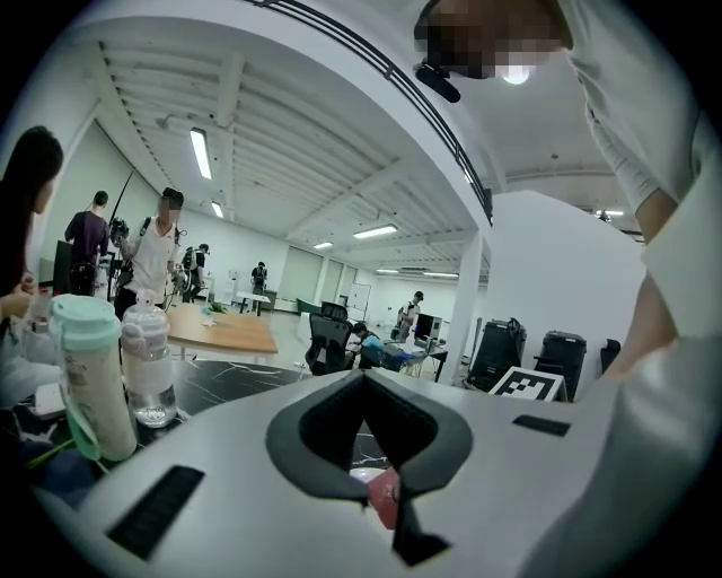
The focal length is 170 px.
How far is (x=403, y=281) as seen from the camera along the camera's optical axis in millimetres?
6098

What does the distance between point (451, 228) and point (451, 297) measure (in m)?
2.75

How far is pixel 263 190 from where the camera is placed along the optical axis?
297.3 centimetres

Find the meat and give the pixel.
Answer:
(385, 497)

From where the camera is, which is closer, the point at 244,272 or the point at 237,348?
the point at 237,348

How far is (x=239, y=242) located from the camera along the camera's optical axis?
4.78 meters

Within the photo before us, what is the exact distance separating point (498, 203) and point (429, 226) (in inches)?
68.42

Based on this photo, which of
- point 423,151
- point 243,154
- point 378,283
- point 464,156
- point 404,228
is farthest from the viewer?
point 378,283

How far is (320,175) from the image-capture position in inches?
91.83

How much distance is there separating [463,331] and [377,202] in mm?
2550

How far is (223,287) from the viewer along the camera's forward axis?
4673mm

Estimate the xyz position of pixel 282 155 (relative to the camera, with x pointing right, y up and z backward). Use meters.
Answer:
(-1.106, 1.877, -1.908)

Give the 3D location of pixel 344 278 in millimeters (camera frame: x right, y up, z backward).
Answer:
(-596, 366, -6019)

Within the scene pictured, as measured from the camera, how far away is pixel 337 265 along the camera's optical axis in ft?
19.77

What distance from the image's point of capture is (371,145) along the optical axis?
1588 millimetres

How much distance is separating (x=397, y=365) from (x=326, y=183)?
2.81 meters

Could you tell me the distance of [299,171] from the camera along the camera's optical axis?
2.27 meters

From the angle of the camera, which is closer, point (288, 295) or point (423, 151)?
point (423, 151)
